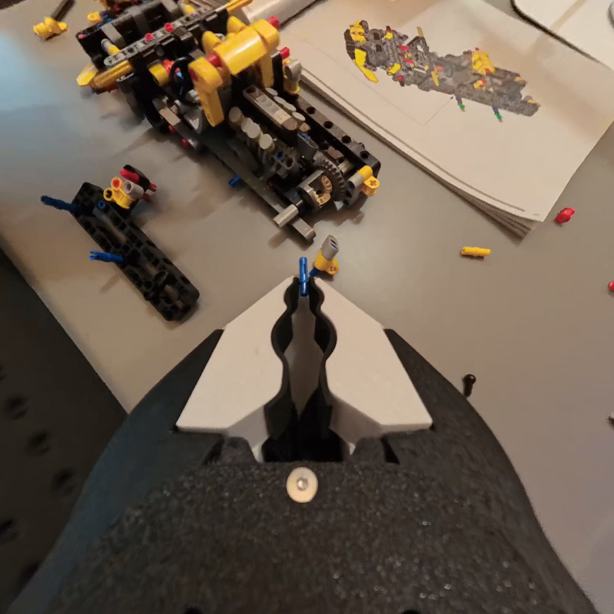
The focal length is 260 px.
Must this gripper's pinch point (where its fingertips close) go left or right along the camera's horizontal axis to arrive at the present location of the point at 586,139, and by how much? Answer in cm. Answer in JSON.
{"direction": "right", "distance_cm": 21.8}

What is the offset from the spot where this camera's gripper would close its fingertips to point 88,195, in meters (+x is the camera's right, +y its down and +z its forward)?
(-0.135, -0.054, 0.007)

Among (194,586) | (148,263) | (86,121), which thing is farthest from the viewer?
(86,121)

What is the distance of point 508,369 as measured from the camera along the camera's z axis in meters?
0.154

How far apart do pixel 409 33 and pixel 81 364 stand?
0.353 m

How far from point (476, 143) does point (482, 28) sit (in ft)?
0.427

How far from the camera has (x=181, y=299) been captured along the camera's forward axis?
0.147 meters

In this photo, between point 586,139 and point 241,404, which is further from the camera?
point 586,139

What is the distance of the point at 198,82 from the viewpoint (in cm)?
13.0

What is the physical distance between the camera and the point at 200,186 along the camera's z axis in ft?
0.595

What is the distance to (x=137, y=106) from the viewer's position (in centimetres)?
18.0

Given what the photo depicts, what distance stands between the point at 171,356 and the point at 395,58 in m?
0.291

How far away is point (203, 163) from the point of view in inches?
7.34

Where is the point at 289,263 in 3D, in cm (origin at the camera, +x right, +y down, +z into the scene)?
(-1.2, -2.9, 16.8)

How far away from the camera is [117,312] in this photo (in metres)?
0.156

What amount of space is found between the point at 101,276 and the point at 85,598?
6.66 inches

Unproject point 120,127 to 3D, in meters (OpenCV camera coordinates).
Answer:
(-0.140, -0.134, 0.192)

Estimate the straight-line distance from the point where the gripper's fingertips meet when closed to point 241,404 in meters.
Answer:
0.094

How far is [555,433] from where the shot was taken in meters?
0.145

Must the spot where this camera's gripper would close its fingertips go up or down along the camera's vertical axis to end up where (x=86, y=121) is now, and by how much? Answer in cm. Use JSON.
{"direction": "up", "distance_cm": 12.4}

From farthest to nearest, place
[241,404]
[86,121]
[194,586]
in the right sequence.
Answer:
[86,121] → [241,404] → [194,586]

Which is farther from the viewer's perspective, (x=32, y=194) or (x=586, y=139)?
(x=586, y=139)

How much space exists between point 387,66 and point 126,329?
0.923 ft

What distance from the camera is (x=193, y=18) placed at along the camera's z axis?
0.542 feet

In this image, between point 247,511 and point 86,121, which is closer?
point 247,511

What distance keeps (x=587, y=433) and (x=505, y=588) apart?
16.9 cm

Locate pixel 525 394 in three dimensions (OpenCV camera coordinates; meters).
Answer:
(0.127, 0.051, 0.150)
